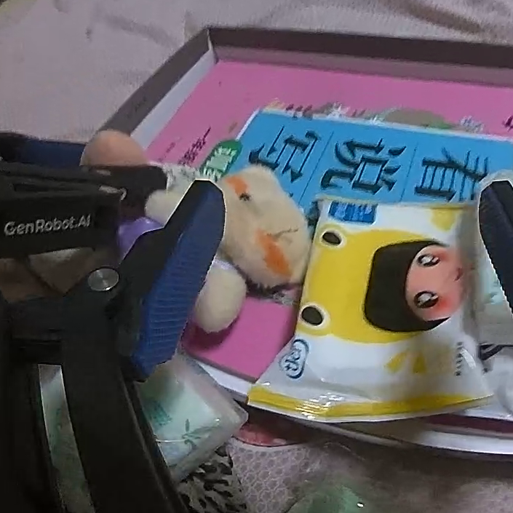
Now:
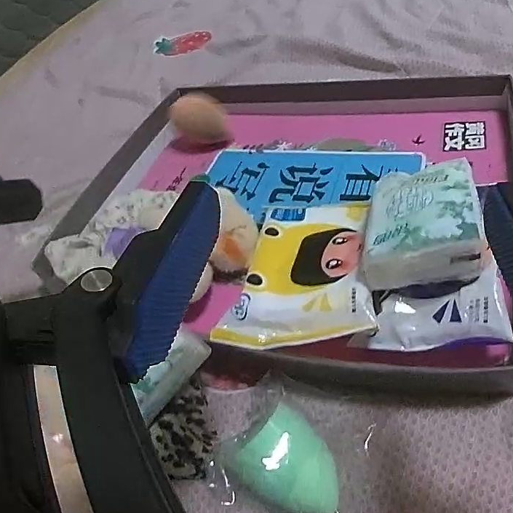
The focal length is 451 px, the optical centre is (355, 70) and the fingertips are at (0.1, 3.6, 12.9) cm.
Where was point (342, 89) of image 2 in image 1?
[413, 47]
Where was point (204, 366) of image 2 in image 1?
[235, 433]
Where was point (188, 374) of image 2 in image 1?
[216, 446]
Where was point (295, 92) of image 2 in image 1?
[354, 45]
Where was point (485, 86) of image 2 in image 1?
out of view
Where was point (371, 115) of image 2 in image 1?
[450, 83]
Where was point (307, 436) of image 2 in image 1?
out of view
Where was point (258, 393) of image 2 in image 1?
[304, 457]
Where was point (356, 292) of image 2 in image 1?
[464, 347]
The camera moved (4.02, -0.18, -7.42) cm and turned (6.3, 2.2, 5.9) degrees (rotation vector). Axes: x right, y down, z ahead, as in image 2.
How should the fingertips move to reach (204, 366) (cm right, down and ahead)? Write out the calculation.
Match in image 1: (235, 433)
Lens distortion: too large to triangulate
Depth by eye ≈ 19.6 cm
Right of the camera ≈ -8.2 cm
Down from the camera ≈ 16.1 cm
Offset = (right, down, depth) - fingertips = (-8.2, 16.1, 19.6) - (0.1, 3.6, 12.9) = (-8.3, 12.5, 6.7) cm
Is that point where the fingertips would close? no
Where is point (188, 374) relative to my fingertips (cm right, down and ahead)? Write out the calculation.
Match in image 1: (216, 446)
Lens distortion: too large to triangulate
Depth by eye ≈ 15.6 cm
Right of the camera ≈ -7.4 cm
Down from the camera ≈ 13.5 cm
Offset = (right, down, depth) - fingertips = (-7.4, 13.5, 15.6) - (0.1, 3.6, 12.9) = (-7.5, 9.9, 2.7) cm
Is that point where the fingertips would close? no
